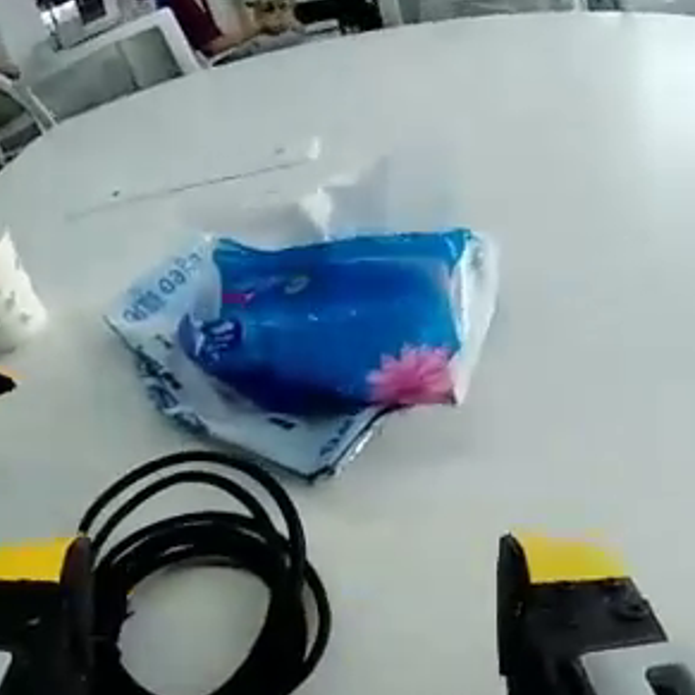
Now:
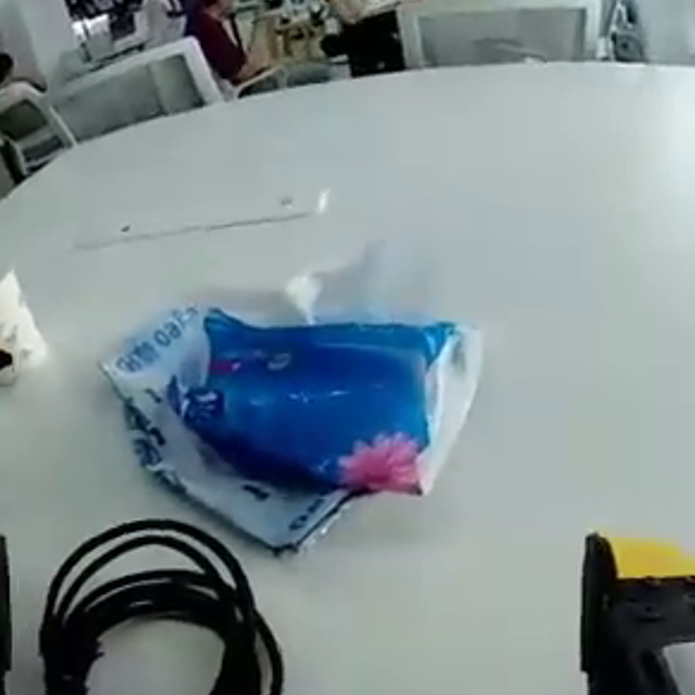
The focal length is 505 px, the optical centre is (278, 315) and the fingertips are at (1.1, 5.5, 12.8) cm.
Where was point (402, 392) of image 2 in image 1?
[426, 300]
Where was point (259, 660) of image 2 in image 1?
[304, 604]
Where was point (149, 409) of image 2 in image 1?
[160, 355]
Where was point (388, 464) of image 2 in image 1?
[418, 375]
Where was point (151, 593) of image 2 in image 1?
[186, 537]
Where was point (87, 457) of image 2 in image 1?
[100, 410]
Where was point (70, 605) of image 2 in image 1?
[97, 557]
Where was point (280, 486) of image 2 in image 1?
[305, 415]
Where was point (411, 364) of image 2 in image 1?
[433, 271]
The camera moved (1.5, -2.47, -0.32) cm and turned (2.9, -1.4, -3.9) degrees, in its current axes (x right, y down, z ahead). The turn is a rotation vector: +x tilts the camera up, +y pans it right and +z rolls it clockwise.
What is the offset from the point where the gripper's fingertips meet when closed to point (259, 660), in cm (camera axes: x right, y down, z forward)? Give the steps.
Same point in image 1: (304, 604)
Lens distortion: too large to triangulate
Estimated depth: about 18.0 cm
Right of the camera: about -0.8 cm
Down from the camera: about 14.9 cm
Offset = (right, down, depth) - fingertips = (-0.8, 14.9, 18.0) - (1.1, 5.5, 12.8) = (-1.9, 9.4, 5.2) cm
If I closed now, would that point be between the fingertips? no
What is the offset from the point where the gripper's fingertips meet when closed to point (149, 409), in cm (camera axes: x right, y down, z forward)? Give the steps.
Same point in image 1: (160, 355)
Lens distortion: too large to triangulate
Estimated depth: about 30.6 cm
Right of the camera: about -8.1 cm
Down from the camera: about 6.0 cm
Offset = (right, down, depth) - fingertips = (-8.1, 6.0, 30.6) - (1.1, 5.5, 12.8) = (-9.2, 0.5, 17.8) cm
If I closed now, would that point be between the fingertips? no
